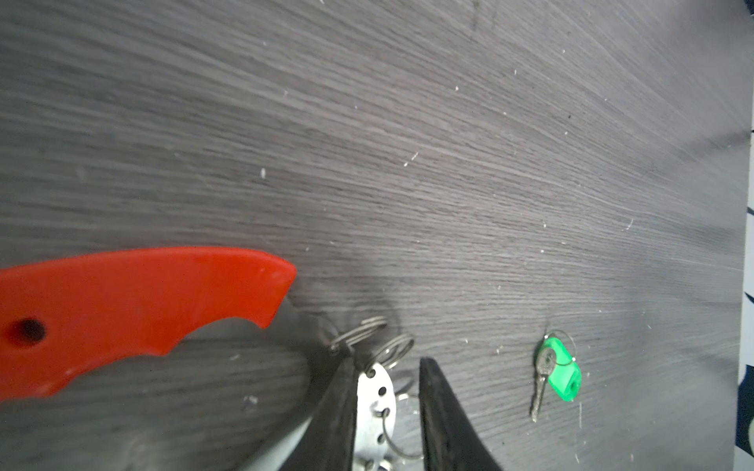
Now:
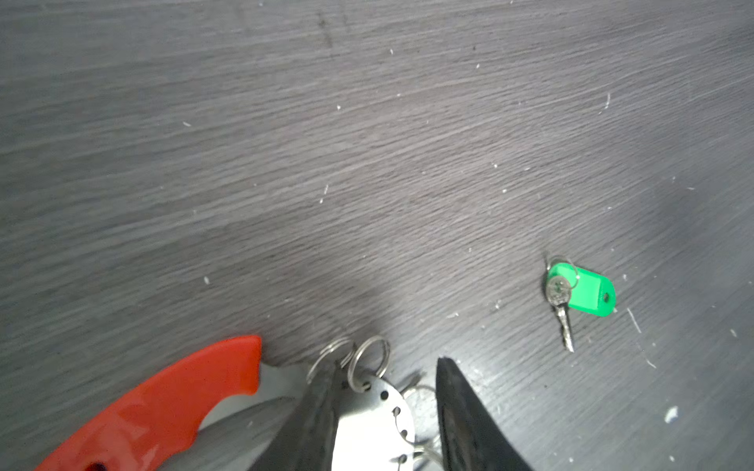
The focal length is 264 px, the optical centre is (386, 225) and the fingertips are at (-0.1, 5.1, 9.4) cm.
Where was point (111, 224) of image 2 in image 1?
[188, 43]
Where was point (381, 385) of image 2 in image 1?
[384, 379]
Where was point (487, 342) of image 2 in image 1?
[478, 380]
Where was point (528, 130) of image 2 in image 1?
[576, 211]
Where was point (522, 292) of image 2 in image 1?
[520, 348]
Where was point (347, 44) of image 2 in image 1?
[486, 39]
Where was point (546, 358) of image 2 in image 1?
[513, 418]
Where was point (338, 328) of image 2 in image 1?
[366, 299]
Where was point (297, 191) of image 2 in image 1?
[389, 140]
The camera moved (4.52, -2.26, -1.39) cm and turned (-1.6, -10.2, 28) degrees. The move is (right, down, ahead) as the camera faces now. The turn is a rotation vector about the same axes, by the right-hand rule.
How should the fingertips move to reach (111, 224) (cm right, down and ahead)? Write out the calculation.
In image 1: (188, 43)
Lens distortion: small
Without the rotation = (188, 43) rotated by (1.6, 10.2, -28) degrees = (196, 148)
Shift in x = 196 − 111 = 85 px
Pixels from centre = 196 − 386 = -190 px
Depth = (focal length × move right − pixels from centre × move ahead) ÷ shift = (264 × 4.52 − (-190) × (-1.39)) ÷ 85 = (1193.28 − 264.1) ÷ 85 = 929.18 ÷ 85 = 10.9 cm
Right of the camera = (x − centre x) × depth ÷ focal length = (111 − 386) × 10.9 ÷ 264 = -11.4 cm
Down from the camera = (y − centre y) × depth ÷ focal length = (224 − 225) × 10.9 ÷ 264 = 0.0 cm
From the fingertips = (right, down, depth) − fingertips = (-11.4, 0.0, 10.9) − (-0.1, 5.1, 9.4) = (-11.3, -5.1, 1.5) cm
Would the fingertips close on that exact spot? no
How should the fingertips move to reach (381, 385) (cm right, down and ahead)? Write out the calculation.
In image 1: (384, 379)
Lens distortion: small
Without the rotation = (384, 379) rotated by (1.6, 10.2, -28) degrees = (502, 347)
Shift in x = 502 − 381 = 121 px
Pixels from centre = 502 − 386 = 116 px
Depth = (focal length × move right − pixels from centre × move ahead) ÷ shift = (264 × 4.52 − 116 × (-1.39)) ÷ 121 = (1193.28 − (-161.24)) ÷ 121 = 1354.52 ÷ 121 = 11.2 cm
Right of the camera ≈ -0.2 cm
Down from the camera ≈ 6.4 cm
From the fingertips = (right, down, depth) − fingertips = (-0.2, 6.4, 11.2) − (-0.1, 5.1, 9.4) = (-0.1, 1.3, 1.8) cm
Would the fingertips close on that exact spot? no
